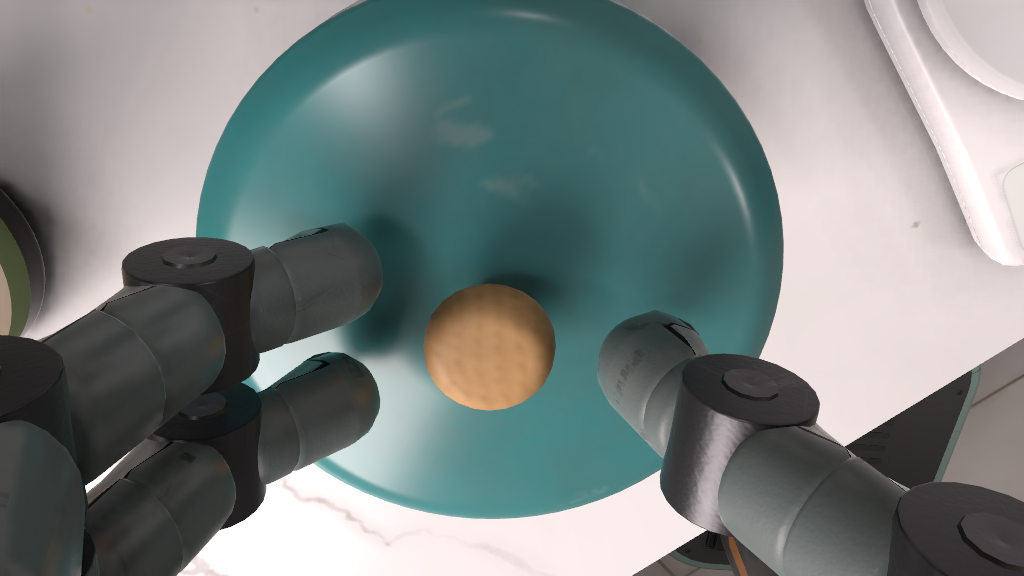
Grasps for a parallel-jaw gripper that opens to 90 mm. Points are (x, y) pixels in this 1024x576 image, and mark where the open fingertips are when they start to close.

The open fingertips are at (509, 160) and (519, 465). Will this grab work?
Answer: Yes

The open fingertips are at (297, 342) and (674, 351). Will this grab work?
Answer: No

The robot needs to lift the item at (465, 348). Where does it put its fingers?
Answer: [[489, 152], [494, 473]]

